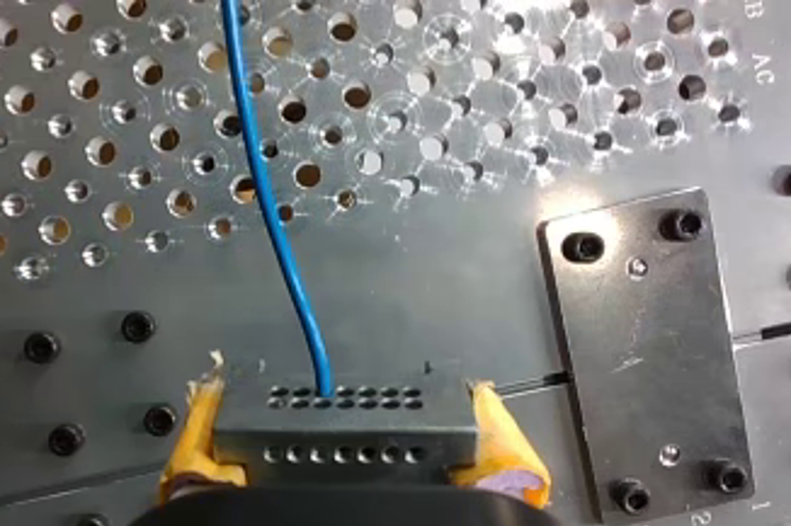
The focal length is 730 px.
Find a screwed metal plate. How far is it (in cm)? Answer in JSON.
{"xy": [639, 296], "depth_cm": 22.6}
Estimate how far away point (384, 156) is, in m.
0.23
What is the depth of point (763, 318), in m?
0.23
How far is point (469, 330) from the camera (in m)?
0.23
